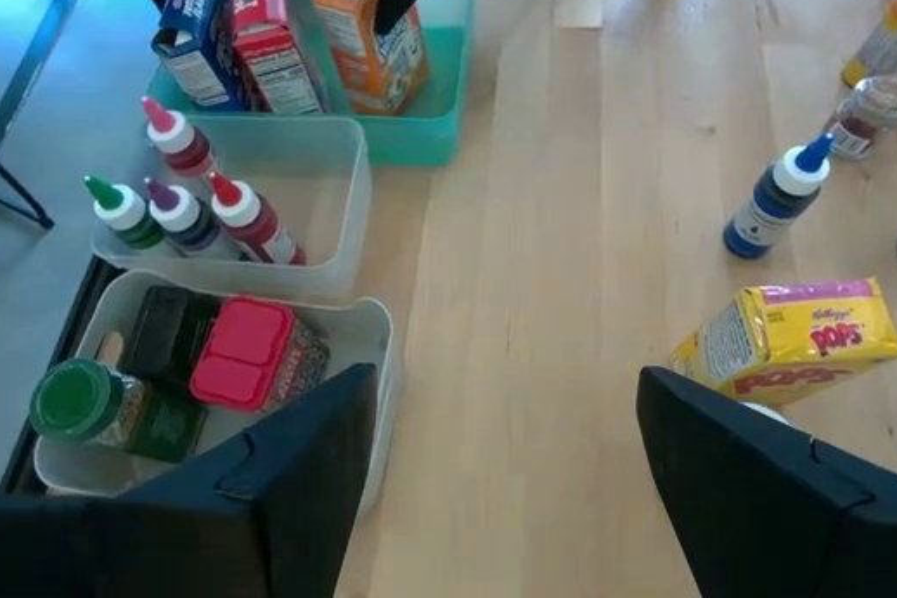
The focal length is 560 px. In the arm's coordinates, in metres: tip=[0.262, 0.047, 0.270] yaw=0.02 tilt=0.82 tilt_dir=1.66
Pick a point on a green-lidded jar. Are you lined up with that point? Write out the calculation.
Green-lidded jar: pixel (73, 399)
Going straight down, the gripper lands at: (504, 517)
Error right in the picture ≈ -0.229 m
Error up in the picture ≈ 0.050 m
Picture right, in the arm's axes = (cos(yaw), sin(yaw)) = (cos(0.02), sin(0.02)) = (1.000, 0.020)
Picture up, in the arm's axes = (-sin(yaw), cos(yaw)) = (-0.020, 1.000)
Move = error right × picture right + error up × picture up = -0.229 × (1.000, 0.020) + 0.050 × (-0.020, 1.000) = (-0.230, 0.045) m
Target = tip + move = (0.262, 0.047) + (-0.230, 0.045) = (0.032, 0.092) m
Length of the move = √((-0.230)² + 0.045²) = 0.234 m
Lined up (within 0.02 m)? 0.234 ≥ 0.02, so no
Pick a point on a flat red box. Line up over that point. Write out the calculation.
Flat red box: pixel (241, 349)
Going straight down, the gripper lands at: (504, 517)
Error right in the picture ≈ -0.151 m
Error up in the picture ≈ 0.086 m
Picture right, in the arm's axes = (cos(yaw), sin(yaw)) = (cos(0.02), sin(0.02)) = (1.000, 0.020)
Picture up, in the arm's axes = (-sin(yaw), cos(yaw)) = (-0.020, 1.000)
Move = error right × picture right + error up × picture up = -0.151 × (1.000, 0.020) + 0.086 × (-0.020, 1.000) = (-0.153, 0.083) m
Target = tip + move = (0.262, 0.047) + (-0.153, 0.083) = (0.109, 0.130) m
Length of the move = √((-0.153)² + 0.083²) = 0.174 m
Lined up to begin with (within 0.02 m)? 0.174 ≥ 0.02, so no
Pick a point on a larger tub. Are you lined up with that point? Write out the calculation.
Larger tub: pixel (366, 349)
Going straight down, the gripper lands at: (504, 517)
Error right in the picture ≈ -0.095 m
Error up in the picture ≈ 0.113 m
Picture right, in the arm's axes = (cos(yaw), sin(yaw)) = (cos(0.02), sin(0.02)) = (1.000, 0.020)
Picture up, in the arm's axes = (-sin(yaw), cos(yaw)) = (-0.020, 1.000)
Move = error right × picture right + error up × picture up = -0.095 × (1.000, 0.020) + 0.113 × (-0.020, 1.000) = (-0.097, 0.111) m
Target = tip + move = (0.262, 0.047) + (-0.097, 0.111) = (0.165, 0.158) m
Length of the move = √((-0.097)² + 0.111²) = 0.147 m
Lined up (within 0.02 m)? 0.147 ≥ 0.02, so no
